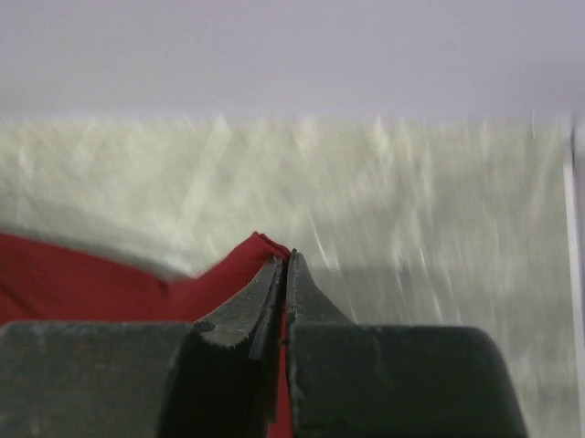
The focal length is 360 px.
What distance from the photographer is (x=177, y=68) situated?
0.360 meters

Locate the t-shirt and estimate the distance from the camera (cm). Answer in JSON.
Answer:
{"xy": [82, 283], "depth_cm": 35.4}

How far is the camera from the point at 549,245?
0.989ft

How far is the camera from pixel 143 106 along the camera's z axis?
387 mm

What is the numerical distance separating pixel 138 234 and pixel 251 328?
32.7 centimetres

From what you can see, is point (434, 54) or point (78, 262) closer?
point (434, 54)

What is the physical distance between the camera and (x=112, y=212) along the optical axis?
1.218 feet

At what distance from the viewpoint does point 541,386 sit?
0.934ft

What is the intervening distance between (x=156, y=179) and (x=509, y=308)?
0.351 meters

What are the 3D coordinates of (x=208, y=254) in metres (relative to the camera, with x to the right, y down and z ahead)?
(-0.088, 0.036, 0.347)

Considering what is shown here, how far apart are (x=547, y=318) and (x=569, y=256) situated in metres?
0.056

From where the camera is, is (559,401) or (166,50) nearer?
(559,401)

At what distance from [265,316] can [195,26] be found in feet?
1.108

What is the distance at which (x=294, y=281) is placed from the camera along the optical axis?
0.353 ft

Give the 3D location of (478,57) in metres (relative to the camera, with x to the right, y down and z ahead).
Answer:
(0.154, -0.138, 0.307)

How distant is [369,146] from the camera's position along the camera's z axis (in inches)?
13.42

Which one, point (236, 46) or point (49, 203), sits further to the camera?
point (49, 203)

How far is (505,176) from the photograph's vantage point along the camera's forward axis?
31.7 centimetres
